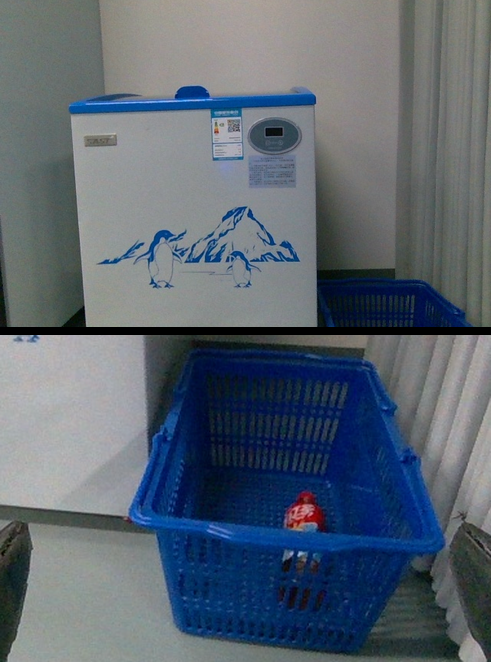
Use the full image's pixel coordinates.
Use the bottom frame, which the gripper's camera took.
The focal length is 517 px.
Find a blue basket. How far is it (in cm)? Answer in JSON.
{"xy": [220, 590], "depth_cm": 66.2}
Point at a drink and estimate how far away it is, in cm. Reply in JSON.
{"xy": [300, 518], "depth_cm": 81.8}
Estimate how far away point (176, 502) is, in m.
0.729
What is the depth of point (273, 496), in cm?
94.1
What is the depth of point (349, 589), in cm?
62.3
